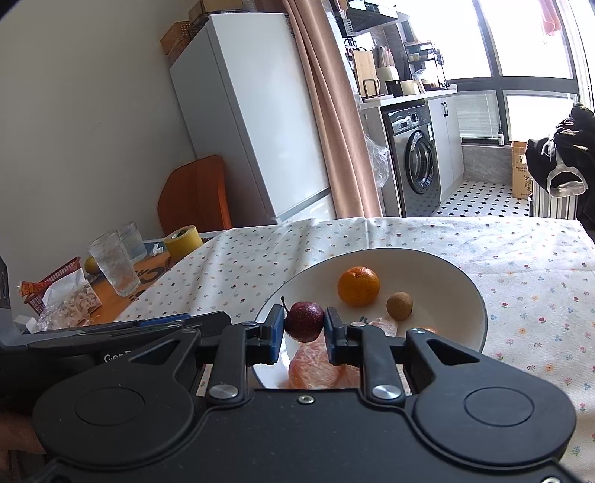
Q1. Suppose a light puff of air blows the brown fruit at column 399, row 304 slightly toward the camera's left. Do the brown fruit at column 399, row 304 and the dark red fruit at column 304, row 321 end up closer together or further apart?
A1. closer together

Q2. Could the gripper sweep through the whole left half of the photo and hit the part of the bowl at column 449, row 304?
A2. no

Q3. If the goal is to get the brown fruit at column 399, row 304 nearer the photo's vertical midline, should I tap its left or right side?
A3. right

